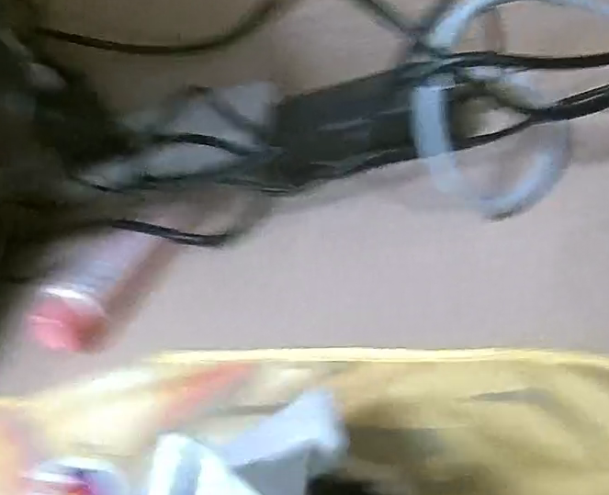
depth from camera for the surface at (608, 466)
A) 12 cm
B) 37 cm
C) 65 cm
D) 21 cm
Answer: D)
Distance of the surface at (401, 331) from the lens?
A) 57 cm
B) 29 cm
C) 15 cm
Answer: B)
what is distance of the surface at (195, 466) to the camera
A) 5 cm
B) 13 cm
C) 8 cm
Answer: B)
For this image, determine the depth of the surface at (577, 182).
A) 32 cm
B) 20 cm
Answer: A)
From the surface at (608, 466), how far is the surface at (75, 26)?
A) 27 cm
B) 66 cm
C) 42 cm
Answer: C)
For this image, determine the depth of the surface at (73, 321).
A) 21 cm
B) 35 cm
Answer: B)
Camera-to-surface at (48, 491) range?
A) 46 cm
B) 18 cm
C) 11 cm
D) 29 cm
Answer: D)
